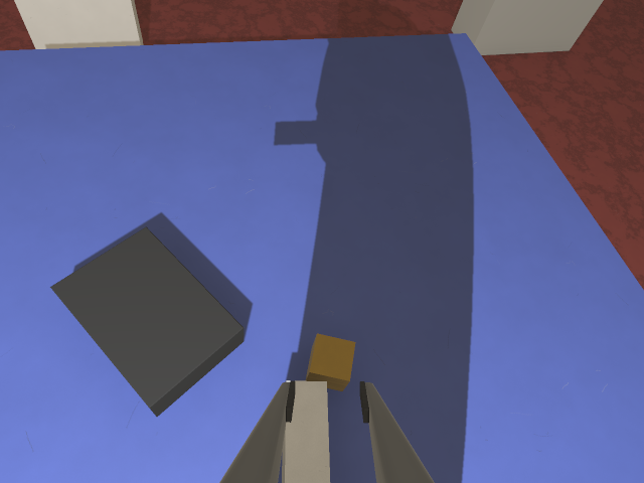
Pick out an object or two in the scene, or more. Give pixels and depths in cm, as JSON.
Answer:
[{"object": "box", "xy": [150, 318], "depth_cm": 37.0}, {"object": "block", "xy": [307, 436], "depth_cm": 34.1}, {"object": "cube", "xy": [331, 361], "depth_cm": 37.4}]

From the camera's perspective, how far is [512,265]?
49.7cm

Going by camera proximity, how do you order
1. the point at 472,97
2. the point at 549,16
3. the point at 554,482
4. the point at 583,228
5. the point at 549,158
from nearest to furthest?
the point at 554,482 → the point at 583,228 → the point at 549,158 → the point at 472,97 → the point at 549,16

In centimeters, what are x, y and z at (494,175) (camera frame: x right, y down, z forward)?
(21.9, -8.4, 56.8)

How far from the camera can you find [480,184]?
556 millimetres

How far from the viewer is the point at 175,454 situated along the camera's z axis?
352mm

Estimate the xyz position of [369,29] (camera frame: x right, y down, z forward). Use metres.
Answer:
(0.201, -0.890, 1.876)

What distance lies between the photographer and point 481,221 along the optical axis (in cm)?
52.4

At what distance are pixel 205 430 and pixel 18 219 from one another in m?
0.280

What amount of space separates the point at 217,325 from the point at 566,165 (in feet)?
5.227

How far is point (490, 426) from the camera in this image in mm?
399

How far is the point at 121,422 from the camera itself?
14.10 inches

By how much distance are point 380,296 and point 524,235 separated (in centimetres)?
20.0

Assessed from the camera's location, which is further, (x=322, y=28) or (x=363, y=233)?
(x=322, y=28)

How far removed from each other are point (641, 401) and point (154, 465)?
44.7 centimetres

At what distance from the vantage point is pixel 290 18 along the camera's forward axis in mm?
1837

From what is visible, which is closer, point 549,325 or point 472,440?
point 472,440

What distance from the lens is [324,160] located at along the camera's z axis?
540mm
